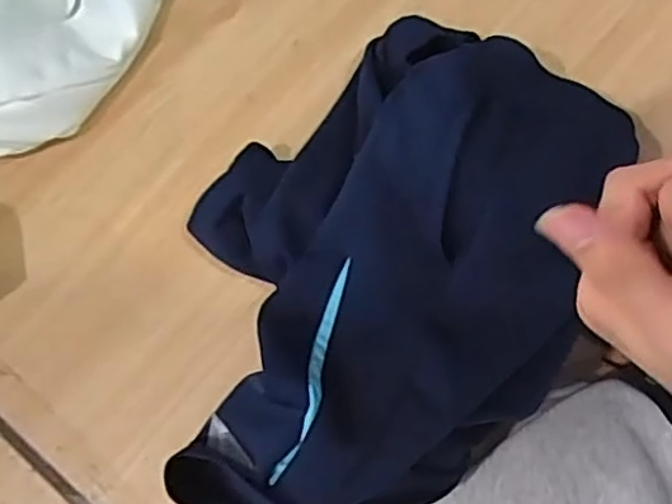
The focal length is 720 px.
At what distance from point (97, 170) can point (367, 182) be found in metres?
0.226

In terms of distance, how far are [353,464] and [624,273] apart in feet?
0.834

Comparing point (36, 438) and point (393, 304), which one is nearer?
point (393, 304)

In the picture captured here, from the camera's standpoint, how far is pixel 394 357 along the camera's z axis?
1.518 feet

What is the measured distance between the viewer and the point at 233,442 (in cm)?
47.9

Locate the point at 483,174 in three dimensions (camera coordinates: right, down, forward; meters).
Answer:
(0.097, -0.050, 0.453)

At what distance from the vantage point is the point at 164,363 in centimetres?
53.8

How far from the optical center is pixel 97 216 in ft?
1.899

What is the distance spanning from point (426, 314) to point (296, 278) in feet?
0.296

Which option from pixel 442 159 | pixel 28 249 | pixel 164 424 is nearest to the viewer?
pixel 442 159

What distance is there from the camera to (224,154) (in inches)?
22.43

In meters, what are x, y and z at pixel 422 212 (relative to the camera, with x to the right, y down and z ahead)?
(0.059, -0.026, 0.465)

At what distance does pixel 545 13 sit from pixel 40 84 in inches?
14.82

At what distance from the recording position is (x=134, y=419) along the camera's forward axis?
1.730ft

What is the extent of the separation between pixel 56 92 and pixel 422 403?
0.346 m

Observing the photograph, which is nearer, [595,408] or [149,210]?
[595,408]

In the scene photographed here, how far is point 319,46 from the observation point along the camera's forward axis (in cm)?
58.6

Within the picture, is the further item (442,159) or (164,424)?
(164,424)

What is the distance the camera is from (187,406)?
521mm

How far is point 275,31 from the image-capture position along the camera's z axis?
23.44 inches

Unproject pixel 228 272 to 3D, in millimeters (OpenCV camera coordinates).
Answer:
(-71, 14, 540)

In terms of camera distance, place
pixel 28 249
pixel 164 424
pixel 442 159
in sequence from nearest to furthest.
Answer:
pixel 442 159 < pixel 164 424 < pixel 28 249

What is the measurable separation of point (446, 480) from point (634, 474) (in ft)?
0.421
